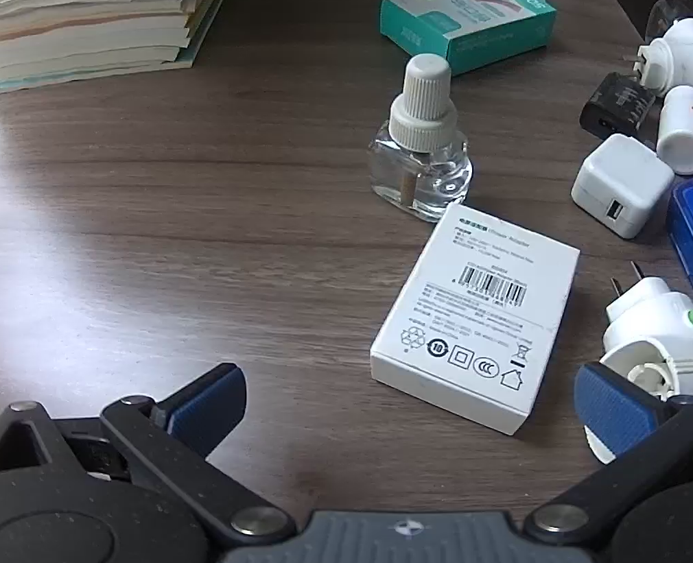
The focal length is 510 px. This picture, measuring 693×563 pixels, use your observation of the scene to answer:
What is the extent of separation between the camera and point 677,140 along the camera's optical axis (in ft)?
0.76

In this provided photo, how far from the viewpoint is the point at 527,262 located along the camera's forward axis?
18.9cm

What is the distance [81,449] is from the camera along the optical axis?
9.2 centimetres

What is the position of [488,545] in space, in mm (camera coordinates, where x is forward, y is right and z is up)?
(56, 17, -33)

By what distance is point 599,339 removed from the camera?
19.8 centimetres

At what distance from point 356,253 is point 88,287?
0.426 ft

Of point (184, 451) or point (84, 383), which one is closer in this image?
point (184, 451)

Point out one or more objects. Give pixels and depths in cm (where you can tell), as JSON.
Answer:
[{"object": "clear liquid bottle", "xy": [420, 147]}, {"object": "green box", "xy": [468, 18], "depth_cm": 28.1}, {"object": "white plug-in heater", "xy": [676, 352], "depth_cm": 14.0}, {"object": "white barcode box", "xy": [475, 317], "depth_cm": 18.0}]

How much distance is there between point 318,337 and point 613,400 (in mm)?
124

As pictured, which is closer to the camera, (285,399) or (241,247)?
(285,399)

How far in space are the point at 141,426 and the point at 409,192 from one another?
0.538 ft

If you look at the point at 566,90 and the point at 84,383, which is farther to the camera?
the point at 566,90

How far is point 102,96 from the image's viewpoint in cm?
30.4

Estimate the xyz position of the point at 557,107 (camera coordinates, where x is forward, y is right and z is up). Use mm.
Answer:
(280, 126, 106)

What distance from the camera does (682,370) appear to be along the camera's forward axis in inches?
5.29

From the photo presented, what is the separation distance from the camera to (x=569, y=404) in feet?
0.61

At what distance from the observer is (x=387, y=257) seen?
0.23 metres

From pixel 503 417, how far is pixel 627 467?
101 millimetres
